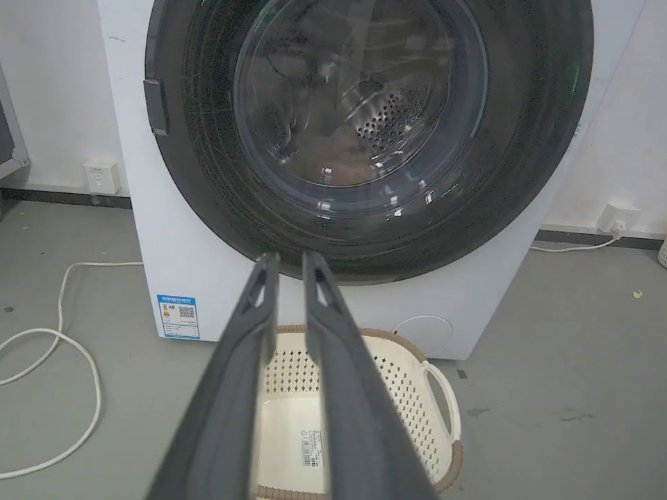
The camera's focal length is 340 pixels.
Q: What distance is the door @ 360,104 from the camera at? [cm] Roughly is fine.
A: It's about 46 cm away.
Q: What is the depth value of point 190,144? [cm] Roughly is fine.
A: Depth: 41 cm.
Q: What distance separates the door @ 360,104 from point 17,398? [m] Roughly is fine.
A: roughly 0.75 m
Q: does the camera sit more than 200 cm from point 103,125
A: nope
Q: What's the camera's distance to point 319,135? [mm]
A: The camera is 478 mm from point 319,135.
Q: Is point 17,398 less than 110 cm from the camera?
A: yep
